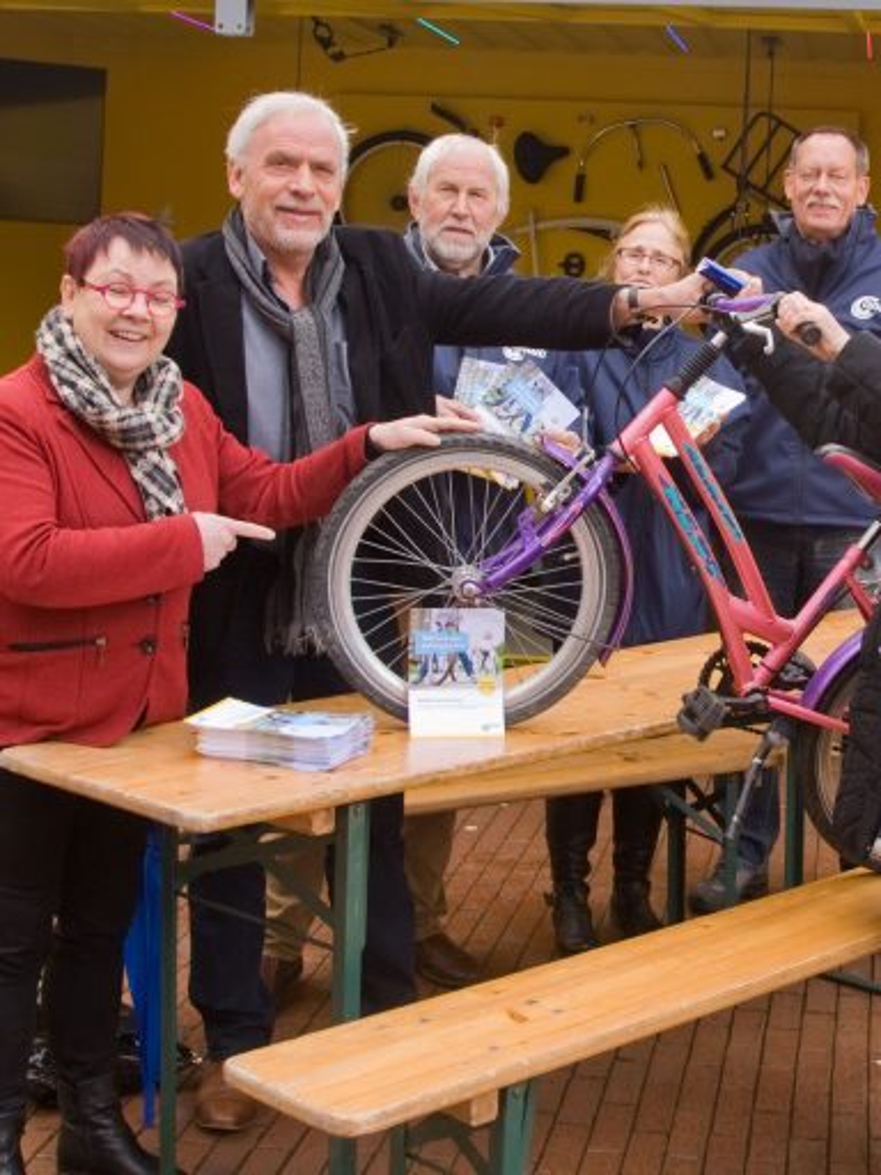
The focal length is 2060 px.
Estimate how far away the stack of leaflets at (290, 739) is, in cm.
330.7
